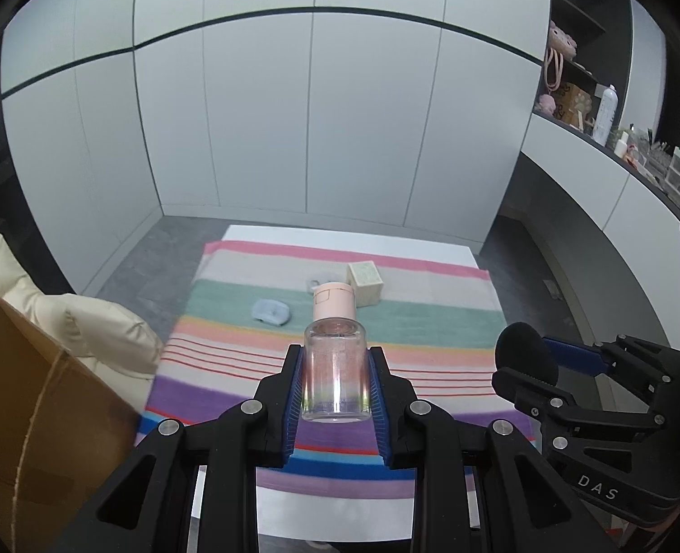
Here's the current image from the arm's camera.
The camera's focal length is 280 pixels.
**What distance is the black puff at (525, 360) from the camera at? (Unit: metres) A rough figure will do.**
approximately 0.14m

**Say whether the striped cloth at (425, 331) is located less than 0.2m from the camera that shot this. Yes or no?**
no

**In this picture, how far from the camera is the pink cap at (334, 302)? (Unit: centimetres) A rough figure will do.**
approximately 12cm

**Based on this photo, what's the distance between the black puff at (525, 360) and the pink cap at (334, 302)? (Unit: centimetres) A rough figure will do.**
approximately 12cm

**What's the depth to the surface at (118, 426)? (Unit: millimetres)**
approximately 219mm

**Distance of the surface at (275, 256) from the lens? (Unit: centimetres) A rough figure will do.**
approximately 50cm

